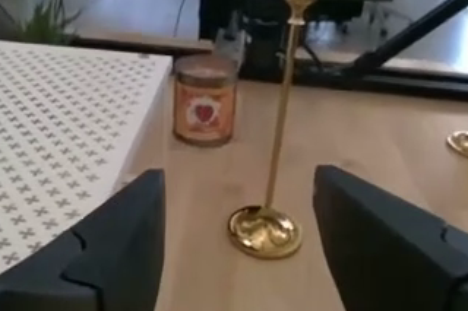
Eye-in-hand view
**Identify whether the gold stemmed holder @ (265, 232) is left or right of the gripper in the image.**
Right

**please estimate depth for the gold stemmed holder @ (265, 232)
Use cm. Write numbers in words.**
Forty-one centimetres

**I want to point straight at the gold stemmed holder @ (265, 232). In my camera view, up or down?**
Down

